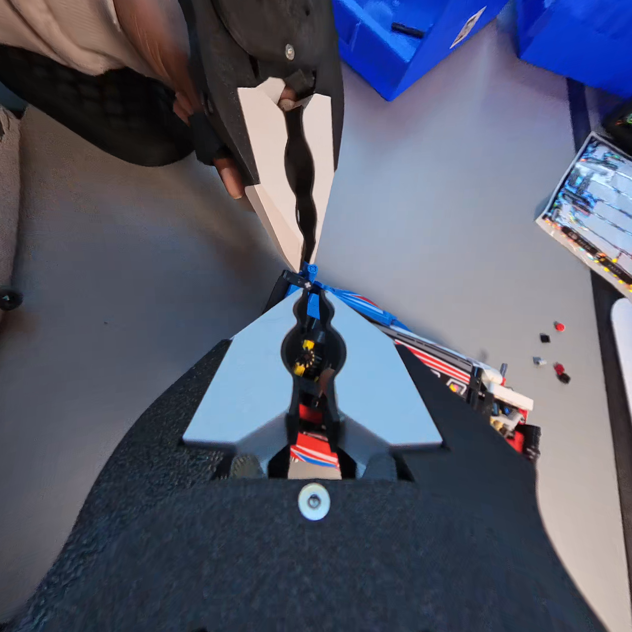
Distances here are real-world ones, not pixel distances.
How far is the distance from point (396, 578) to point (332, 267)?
0.222 meters

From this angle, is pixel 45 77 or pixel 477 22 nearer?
pixel 45 77

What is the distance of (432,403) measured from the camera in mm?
73

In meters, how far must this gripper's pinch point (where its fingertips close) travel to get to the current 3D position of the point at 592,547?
0.347

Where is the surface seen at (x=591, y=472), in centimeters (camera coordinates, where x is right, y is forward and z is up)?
(26.5, 25.5, -15.1)

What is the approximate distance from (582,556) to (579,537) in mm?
15

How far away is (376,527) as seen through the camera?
0.046 m

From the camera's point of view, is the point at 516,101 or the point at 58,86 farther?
the point at 516,101

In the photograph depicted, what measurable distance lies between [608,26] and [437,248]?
35.8 cm

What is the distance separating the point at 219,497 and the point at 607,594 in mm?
393

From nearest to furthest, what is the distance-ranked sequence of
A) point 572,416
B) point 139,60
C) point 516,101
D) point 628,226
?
1. point 139,60
2. point 572,416
3. point 628,226
4. point 516,101

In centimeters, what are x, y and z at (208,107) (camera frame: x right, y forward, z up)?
(-5.1, 12.5, 9.8)

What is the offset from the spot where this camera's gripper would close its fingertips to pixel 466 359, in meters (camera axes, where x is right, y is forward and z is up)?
(0.109, 0.039, -0.046)

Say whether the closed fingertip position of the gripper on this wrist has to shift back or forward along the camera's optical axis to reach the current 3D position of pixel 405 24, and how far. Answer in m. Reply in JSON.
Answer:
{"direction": "forward", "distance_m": 0.178}

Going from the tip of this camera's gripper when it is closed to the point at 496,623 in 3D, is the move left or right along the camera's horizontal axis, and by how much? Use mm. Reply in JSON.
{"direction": "right", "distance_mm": 25}

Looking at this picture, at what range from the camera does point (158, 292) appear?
211mm

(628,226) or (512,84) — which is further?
(512,84)

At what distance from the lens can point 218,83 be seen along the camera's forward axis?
11.7 cm

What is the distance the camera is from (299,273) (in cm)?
19.4

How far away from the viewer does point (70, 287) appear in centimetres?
19.9

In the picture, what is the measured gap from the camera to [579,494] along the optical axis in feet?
0.814

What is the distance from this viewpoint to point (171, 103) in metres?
0.230

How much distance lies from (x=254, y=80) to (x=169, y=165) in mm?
149

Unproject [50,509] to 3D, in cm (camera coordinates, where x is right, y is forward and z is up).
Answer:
(-17.1, 17.0, -12.4)

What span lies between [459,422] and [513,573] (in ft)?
0.099

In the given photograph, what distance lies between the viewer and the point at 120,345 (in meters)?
0.197

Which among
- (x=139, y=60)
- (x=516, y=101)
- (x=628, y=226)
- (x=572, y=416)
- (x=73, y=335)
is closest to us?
(x=139, y=60)
